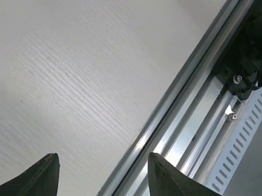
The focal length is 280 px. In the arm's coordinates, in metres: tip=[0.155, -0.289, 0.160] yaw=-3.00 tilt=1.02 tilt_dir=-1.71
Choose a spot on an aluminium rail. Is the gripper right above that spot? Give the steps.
Aluminium rail: at (182, 117)
Spot straight below the gripper: (44, 154)
Error right in the image ≈ 0.180 m
Error up in the image ≈ 0.046 m
Image right, in the arm's axes = (cos(yaw), sin(yaw)) = (cos(-3.00), sin(-3.00)) = (-0.990, -0.141)
Image up, in the arm's axes = (-sin(yaw), cos(yaw)) = (0.141, -0.990)
Move = error right × image right + error up × image up = 0.180 × (-0.990, -0.141) + 0.046 × (0.141, -0.990) = (-0.172, -0.071) m
Target = tip + move = (0.155, -0.289) + (-0.172, -0.071) = (-0.017, -0.360) m
Length of the move = √((-0.172)² + (-0.071)²) = 0.186 m
Lined up (within 0.02 m)? 0.186 ≥ 0.02, so no
